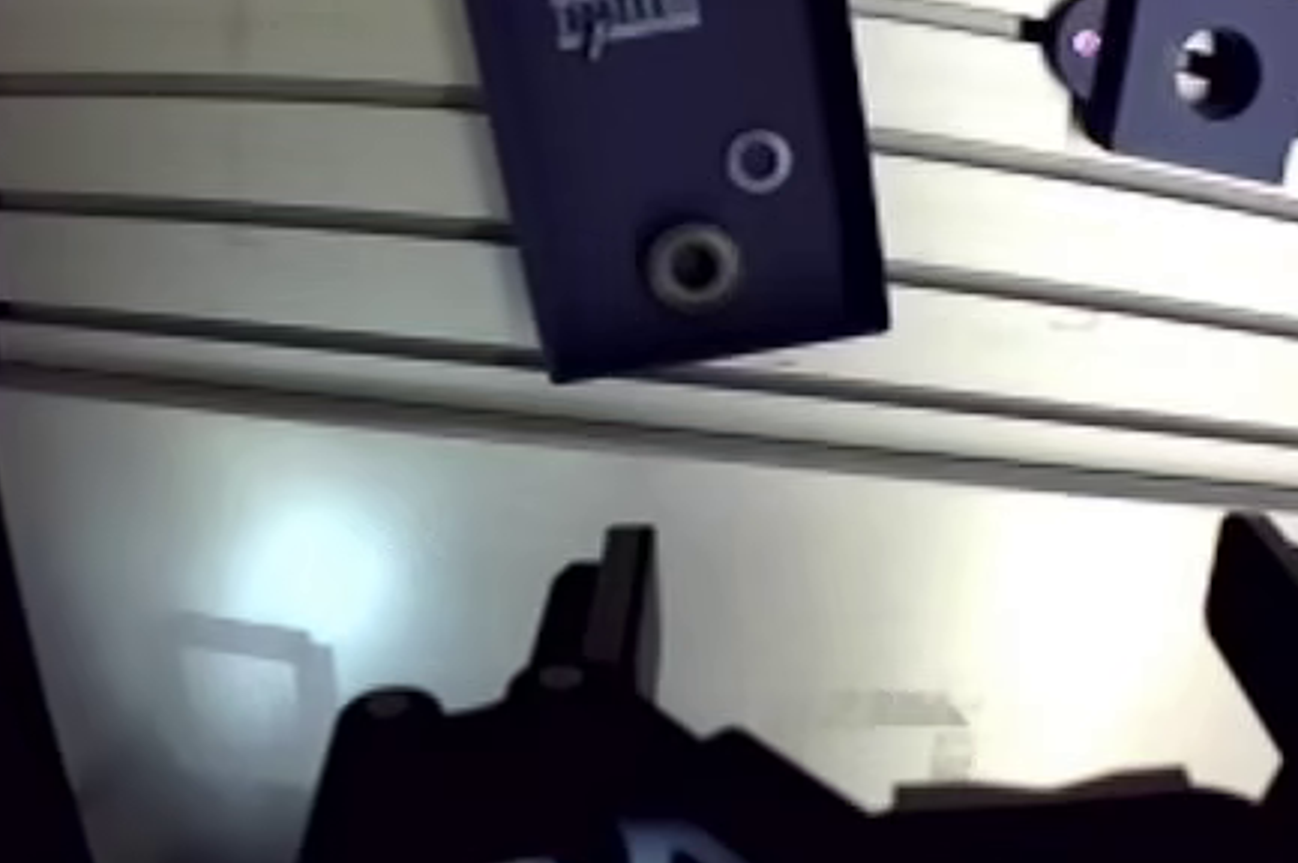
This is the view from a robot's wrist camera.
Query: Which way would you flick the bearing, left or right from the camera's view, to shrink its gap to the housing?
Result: Right
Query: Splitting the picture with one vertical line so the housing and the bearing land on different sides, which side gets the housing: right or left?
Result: Right
